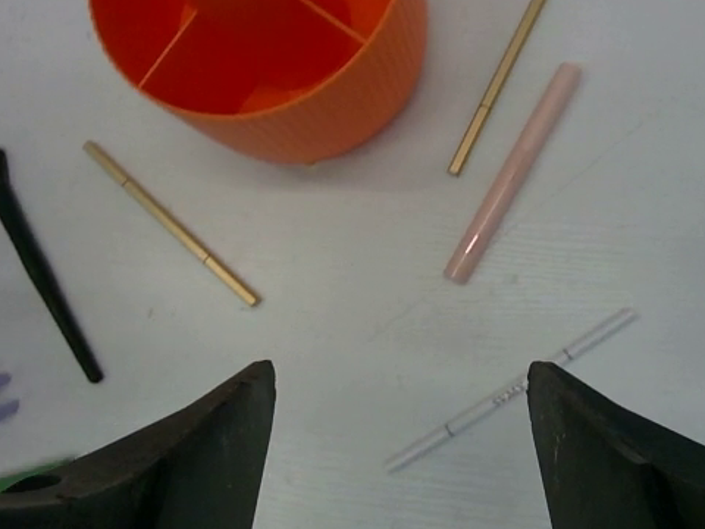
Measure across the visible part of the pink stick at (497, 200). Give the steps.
Actual size ≈ 13.1 cm
Opposite edges: (453, 279), (574, 64)
Size in the image = sqrt((574 - 453)^2 + (279 - 64)^2) = 247 px
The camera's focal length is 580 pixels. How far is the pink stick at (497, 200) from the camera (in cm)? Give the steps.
Depth = focal length * actual size / size in the image = 580 * 13.1 / 247 = 30.8 cm
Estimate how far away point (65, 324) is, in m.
0.345
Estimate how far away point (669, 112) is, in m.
0.301
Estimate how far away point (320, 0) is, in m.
0.256
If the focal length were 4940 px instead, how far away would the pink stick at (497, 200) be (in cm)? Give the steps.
Depth = focal length * actual size / size in the image = 4940 * 13.1 / 247 = 262.0 cm
